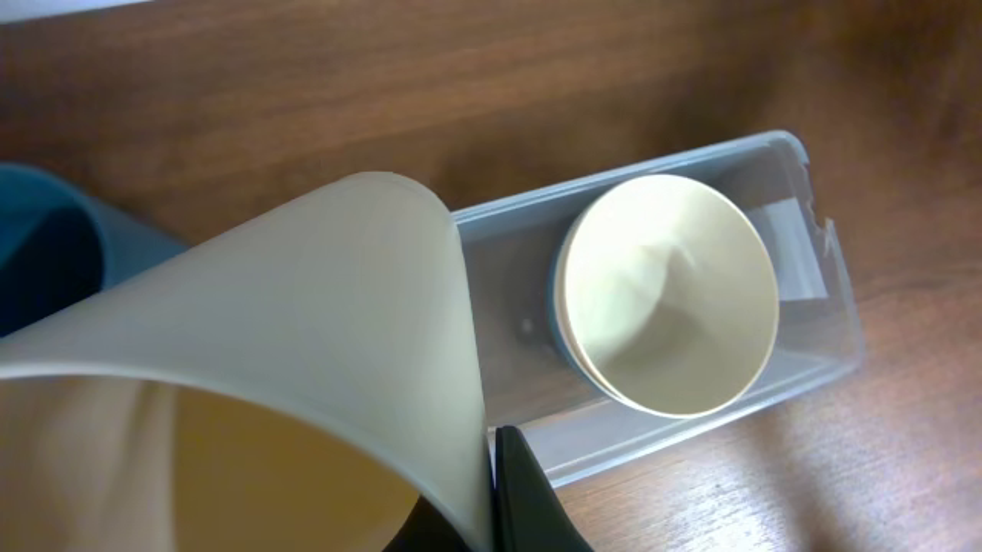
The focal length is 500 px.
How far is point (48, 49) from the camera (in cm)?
37.6
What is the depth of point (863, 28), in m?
0.508
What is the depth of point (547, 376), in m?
0.420
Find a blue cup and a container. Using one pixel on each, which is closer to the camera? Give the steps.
Blue cup: pixel (77, 246), depth ≈ 29.8 cm
Container: pixel (622, 431), depth ≈ 36.8 cm
Comparison: 29.8 < 36.8
Answer: blue cup
